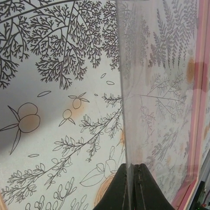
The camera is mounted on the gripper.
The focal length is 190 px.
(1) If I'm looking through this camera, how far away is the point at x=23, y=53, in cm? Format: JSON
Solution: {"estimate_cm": 9.0}
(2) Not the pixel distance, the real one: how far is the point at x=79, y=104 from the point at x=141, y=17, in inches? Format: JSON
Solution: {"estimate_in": 3.6}
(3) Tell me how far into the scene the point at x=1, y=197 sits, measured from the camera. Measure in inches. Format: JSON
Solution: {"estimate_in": 3.7}
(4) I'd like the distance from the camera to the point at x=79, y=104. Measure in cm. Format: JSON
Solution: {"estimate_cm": 12.1}
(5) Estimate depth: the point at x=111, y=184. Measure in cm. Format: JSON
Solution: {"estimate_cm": 6.8}
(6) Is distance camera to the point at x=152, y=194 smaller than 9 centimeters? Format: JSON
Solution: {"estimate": true}
